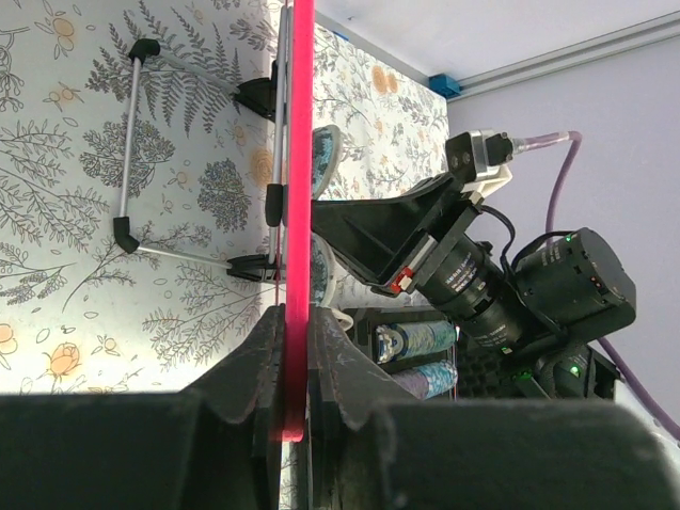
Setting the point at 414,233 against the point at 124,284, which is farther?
the point at 414,233

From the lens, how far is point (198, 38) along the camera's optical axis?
0.37 m

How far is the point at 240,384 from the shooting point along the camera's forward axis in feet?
0.27

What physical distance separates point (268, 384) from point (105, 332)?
0.25 m

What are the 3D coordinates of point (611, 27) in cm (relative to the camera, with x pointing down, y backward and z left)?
(-34.4, -71.9, -40.8)

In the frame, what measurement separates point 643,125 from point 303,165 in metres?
0.81

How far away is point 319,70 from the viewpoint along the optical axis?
518mm

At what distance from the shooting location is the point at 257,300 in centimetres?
40.6

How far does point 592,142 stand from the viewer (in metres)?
0.79

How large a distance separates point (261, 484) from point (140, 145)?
11.91 inches

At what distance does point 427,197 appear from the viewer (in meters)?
0.35

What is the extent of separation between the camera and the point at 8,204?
0.802 ft

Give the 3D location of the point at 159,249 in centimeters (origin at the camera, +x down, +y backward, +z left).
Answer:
(-0.4, -32.2, 13.0)

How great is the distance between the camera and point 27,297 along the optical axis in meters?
0.25

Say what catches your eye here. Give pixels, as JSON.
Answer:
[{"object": "silver wire stand", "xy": [129, 147]}]

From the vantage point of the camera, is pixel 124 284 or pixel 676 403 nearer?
pixel 124 284

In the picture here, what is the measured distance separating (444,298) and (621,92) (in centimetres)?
61.8

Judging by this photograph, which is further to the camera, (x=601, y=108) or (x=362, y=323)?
(x=601, y=108)
